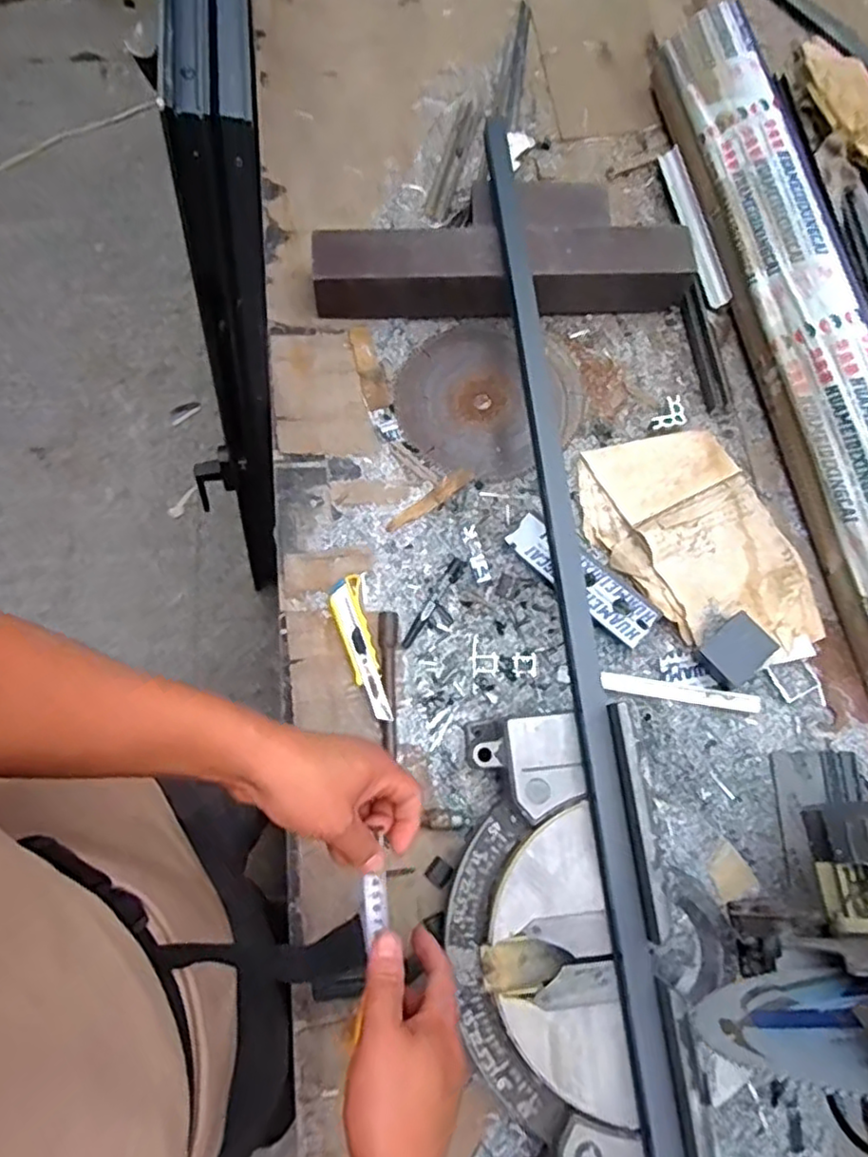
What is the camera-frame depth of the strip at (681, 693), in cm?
80.4
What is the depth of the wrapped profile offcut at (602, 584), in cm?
83.6
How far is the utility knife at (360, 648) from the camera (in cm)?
80.5
